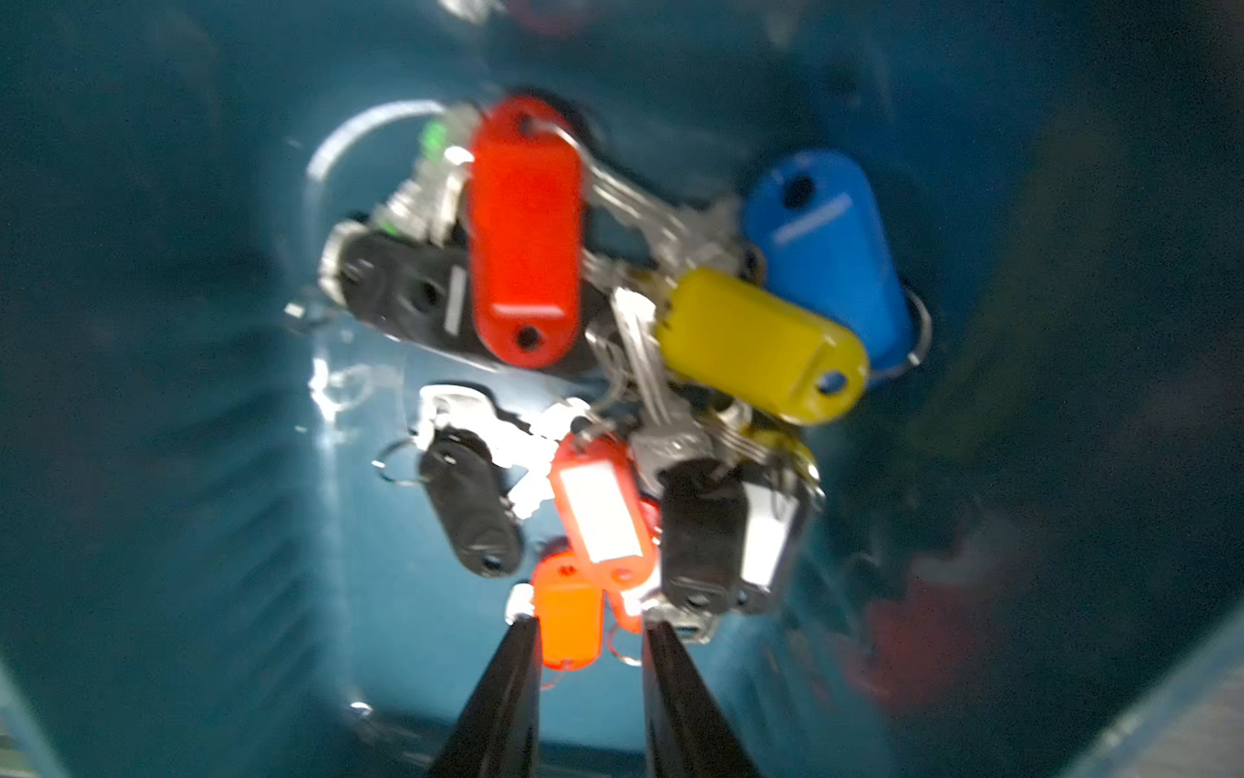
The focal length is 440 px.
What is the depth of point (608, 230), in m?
0.094
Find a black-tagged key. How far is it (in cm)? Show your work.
Position in the image: (460, 479)
Edges: (439, 430), (501, 575)
Size in pixels = sqrt((501 - 439)**2 + (575 - 430)**2) = 158 px
Actual size ~ 4.4 cm
Depth = focal length * actual size / size in pixels = 440 * 4.4 / 158 = 12.3 cm
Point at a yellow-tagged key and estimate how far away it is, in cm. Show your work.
Position in the image: (740, 341)
Edges: (669, 309), (861, 393)
Size in pixels = sqrt((861 - 669)**2 + (393 - 309)**2) = 210 px
Actual size ~ 4.2 cm
Depth = focal length * actual size / size in pixels = 440 * 4.2 / 210 = 8.8 cm
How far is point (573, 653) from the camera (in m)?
0.140
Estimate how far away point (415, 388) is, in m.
0.114
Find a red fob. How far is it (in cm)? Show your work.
Position in the image: (525, 203)
Edges: (471, 232), (581, 232)
Size in pixels = 581 - 471 = 110 px
Actual size ~ 2.0 cm
Depth = focal length * actual size / size in pixels = 440 * 2.0 / 110 = 8.0 cm
